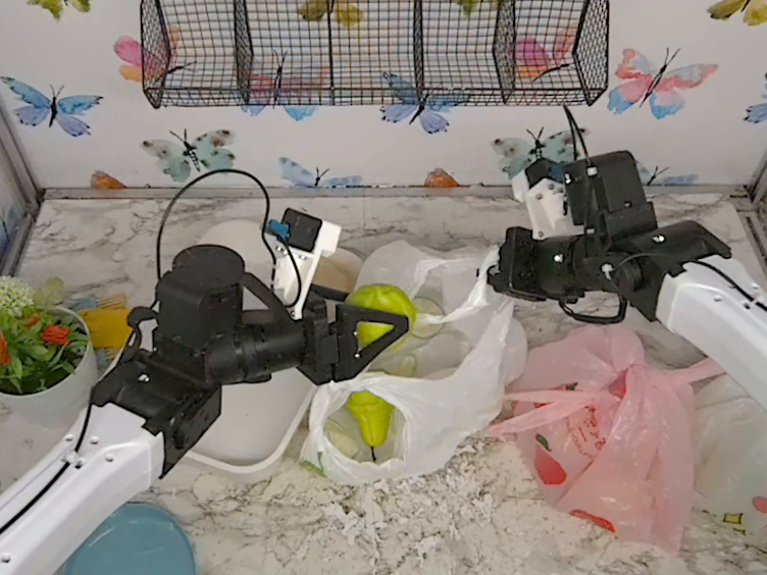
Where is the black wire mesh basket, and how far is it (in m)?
(207, 24), 1.001 m
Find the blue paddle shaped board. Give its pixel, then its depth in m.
(156, 565), 0.862 m
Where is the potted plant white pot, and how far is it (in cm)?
(34, 354), 85.4 cm
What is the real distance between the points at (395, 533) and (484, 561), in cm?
10.5
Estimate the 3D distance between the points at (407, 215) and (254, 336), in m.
0.59
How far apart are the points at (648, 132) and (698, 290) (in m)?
0.66
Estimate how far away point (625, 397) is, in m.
0.82
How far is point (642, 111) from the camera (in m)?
1.16
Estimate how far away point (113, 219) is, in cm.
120.6
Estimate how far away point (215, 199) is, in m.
1.24
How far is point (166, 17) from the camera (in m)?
0.99
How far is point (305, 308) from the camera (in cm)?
67.9
